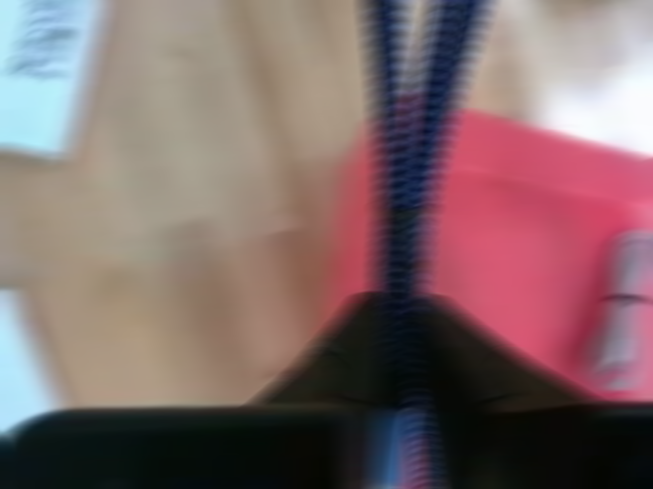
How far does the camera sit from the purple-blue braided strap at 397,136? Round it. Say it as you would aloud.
Nine centimetres
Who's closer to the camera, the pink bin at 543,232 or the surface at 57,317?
The surface at 57,317
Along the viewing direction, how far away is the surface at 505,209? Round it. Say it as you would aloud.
Twenty-nine centimetres
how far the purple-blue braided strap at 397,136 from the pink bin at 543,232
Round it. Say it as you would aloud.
Twenty-five centimetres
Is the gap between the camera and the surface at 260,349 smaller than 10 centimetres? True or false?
False
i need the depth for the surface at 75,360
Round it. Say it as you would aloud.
Twenty-two centimetres
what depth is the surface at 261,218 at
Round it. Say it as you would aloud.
Twenty-five centimetres
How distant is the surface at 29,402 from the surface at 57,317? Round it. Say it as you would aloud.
Four centimetres
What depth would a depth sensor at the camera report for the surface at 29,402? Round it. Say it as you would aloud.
Twenty centimetres
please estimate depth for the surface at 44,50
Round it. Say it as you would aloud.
Twenty-one centimetres
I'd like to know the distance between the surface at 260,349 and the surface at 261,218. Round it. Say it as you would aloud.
Seven centimetres
